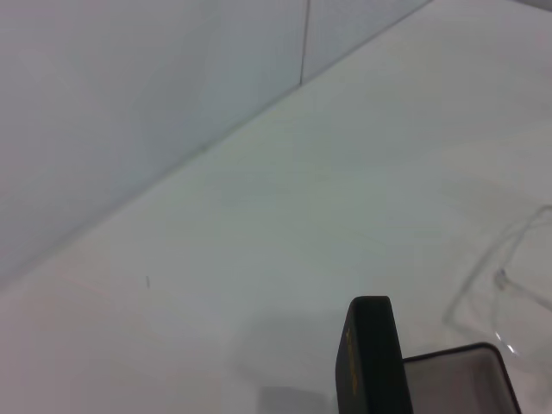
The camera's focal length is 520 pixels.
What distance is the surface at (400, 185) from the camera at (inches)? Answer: 17.5 inches
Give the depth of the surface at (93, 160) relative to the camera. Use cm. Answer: 36.1 centimeters
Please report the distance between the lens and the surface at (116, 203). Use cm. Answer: 40.9 centimeters
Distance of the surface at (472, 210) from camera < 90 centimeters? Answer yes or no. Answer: yes
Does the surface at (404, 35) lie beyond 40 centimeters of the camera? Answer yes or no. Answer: yes
